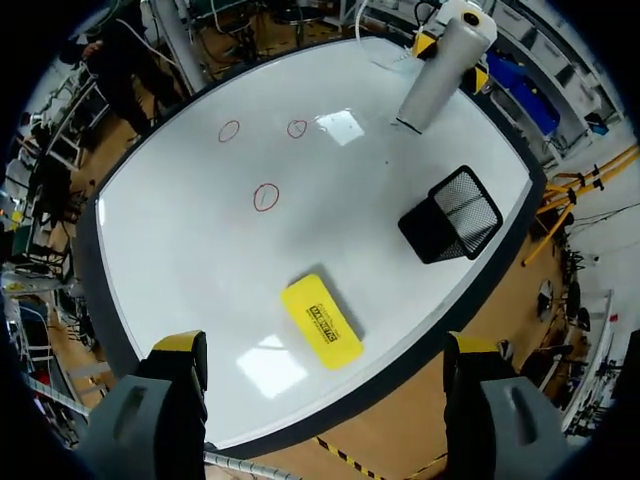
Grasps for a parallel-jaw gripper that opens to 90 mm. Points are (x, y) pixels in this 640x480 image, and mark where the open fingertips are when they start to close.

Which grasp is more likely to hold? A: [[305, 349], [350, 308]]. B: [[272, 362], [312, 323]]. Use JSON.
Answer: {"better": "A", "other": "finger_hits_object"}

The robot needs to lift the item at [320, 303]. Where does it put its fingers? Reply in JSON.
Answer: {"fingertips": [[297, 336], [347, 306]]}

